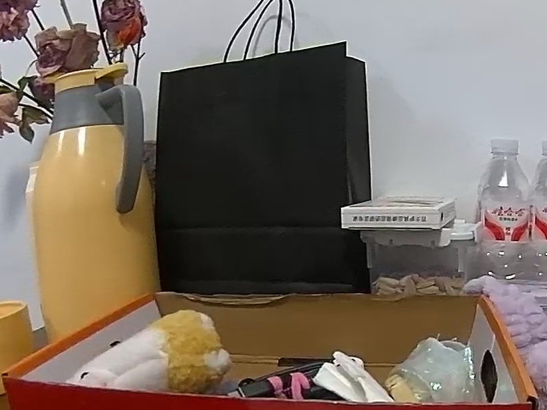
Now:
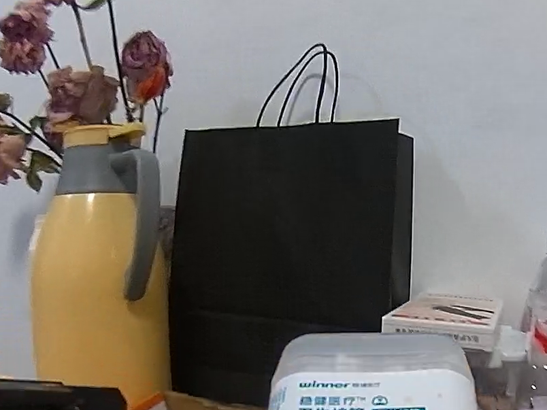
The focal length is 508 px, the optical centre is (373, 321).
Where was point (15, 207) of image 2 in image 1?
[5, 167]
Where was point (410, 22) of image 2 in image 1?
out of view
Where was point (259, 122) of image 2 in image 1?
[226, 59]
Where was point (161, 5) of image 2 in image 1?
out of view
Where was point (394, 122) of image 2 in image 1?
[341, 46]
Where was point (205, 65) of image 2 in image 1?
[174, 17]
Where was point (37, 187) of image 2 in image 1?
[29, 137]
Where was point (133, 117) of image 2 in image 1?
[115, 61]
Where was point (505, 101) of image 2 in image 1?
[445, 24]
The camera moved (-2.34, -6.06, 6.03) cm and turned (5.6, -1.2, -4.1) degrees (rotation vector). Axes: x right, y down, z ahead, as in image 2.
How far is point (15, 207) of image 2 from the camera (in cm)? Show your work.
Same point in image 1: (5, 167)
Lens distortion: too large to triangulate
Depth: about 71.5 cm
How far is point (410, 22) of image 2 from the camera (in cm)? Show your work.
Same point in image 1: out of view, so can't triangulate
Depth: about 52.9 cm
